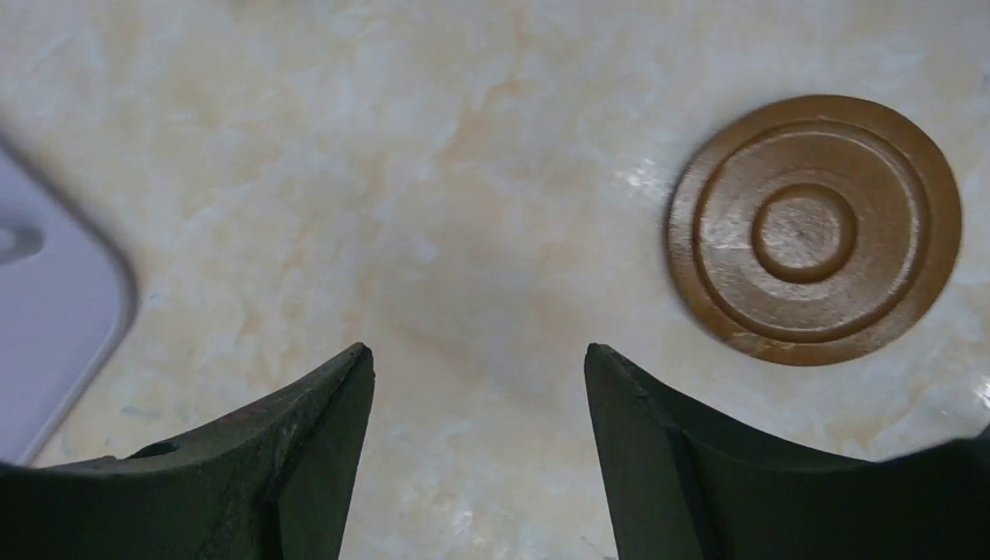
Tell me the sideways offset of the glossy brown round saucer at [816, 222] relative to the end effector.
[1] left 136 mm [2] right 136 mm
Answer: 2
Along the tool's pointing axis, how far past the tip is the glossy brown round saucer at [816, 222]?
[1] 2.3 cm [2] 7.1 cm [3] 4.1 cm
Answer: 2
